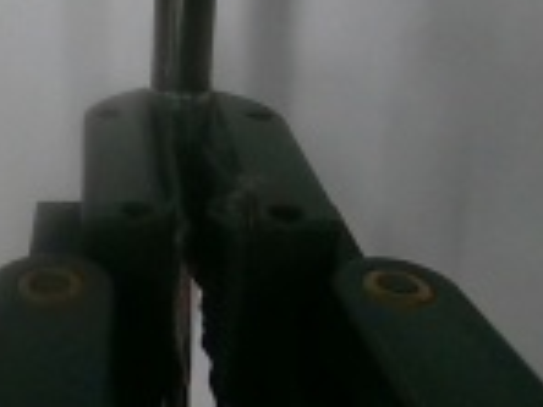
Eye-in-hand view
From the lens, the surface at (x=372, y=53) is about 141 mm away.
From the lens, the surface at (x=324, y=152) is about 146 mm away.
From the lens, the surface at (x=133, y=152) is about 86 mm away.
